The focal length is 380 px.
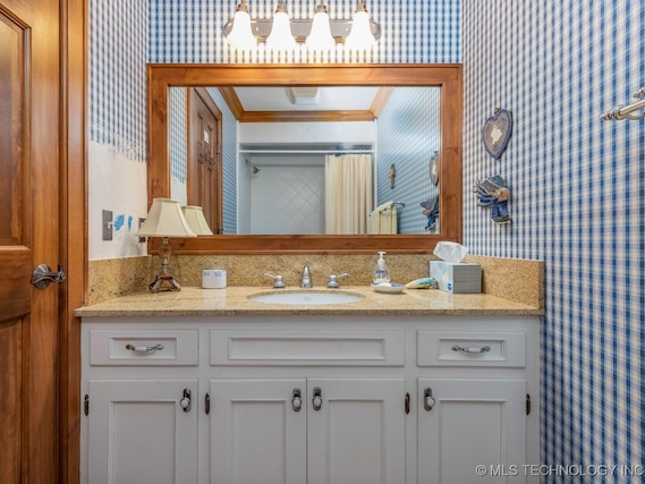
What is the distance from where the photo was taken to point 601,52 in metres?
0.97

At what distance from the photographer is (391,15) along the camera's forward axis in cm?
176

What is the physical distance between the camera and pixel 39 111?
1050mm

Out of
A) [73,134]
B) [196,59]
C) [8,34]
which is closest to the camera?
[8,34]

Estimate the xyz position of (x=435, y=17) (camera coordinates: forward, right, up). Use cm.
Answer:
(176, 52, 103)

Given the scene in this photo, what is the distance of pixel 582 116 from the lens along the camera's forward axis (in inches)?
40.7

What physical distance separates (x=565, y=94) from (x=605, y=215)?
384mm

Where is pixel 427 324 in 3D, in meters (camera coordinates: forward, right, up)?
(1.22, 0.33, -0.26)

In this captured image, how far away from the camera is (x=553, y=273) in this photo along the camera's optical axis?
1.16m

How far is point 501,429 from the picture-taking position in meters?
1.22

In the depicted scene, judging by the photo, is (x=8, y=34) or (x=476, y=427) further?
(x=476, y=427)

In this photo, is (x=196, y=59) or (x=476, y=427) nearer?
(x=476, y=427)

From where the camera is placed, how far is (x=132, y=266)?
61.0 inches

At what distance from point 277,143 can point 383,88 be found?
21.9 inches

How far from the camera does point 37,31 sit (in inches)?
41.4

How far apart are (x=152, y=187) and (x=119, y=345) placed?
2.54ft

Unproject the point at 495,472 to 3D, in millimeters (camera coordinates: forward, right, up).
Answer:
(1213, 547, -726)

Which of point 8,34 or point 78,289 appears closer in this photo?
point 8,34

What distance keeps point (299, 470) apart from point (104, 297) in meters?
0.89

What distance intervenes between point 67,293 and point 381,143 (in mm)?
1336

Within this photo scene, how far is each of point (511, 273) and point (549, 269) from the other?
0.17 meters

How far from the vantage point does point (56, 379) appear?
3.69 ft

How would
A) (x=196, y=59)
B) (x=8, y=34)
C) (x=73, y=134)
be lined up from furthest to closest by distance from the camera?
(x=196, y=59) > (x=73, y=134) > (x=8, y=34)
